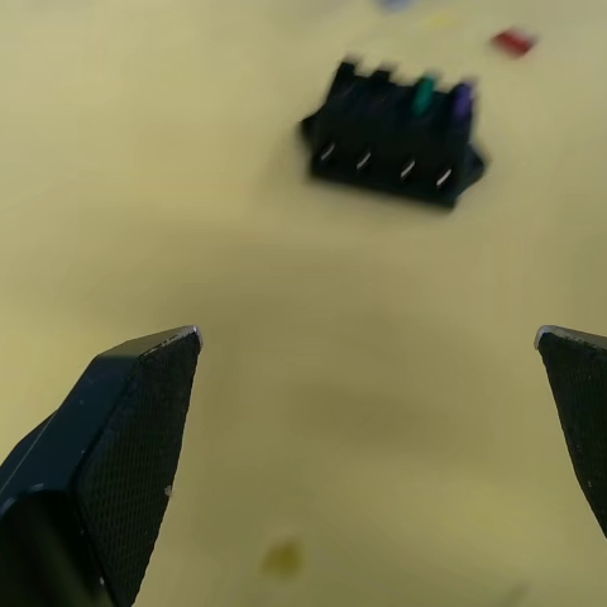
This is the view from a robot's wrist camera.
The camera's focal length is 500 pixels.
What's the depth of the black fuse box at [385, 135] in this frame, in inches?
Somewhere near 7.5 in.
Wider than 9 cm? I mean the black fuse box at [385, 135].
no
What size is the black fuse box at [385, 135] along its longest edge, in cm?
My estimate is 7.0 cm.
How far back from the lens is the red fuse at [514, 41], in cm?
I'd say 25.7 cm.
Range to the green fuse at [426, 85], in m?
0.192 m.
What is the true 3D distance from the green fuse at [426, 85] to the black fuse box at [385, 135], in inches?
Around 1.0 in, point to point.
